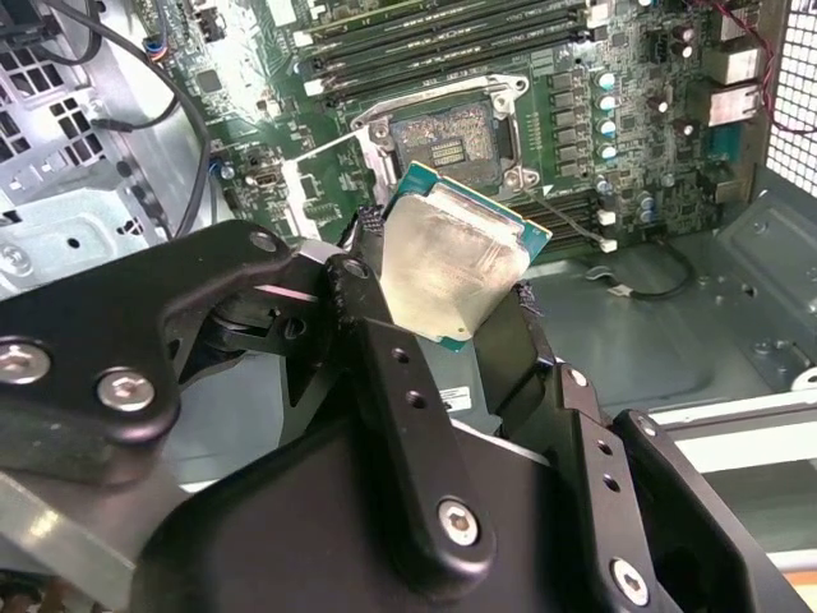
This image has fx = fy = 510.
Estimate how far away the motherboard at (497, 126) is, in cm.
28.9
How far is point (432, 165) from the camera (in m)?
0.30
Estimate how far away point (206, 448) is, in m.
0.28
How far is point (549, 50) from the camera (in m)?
0.27
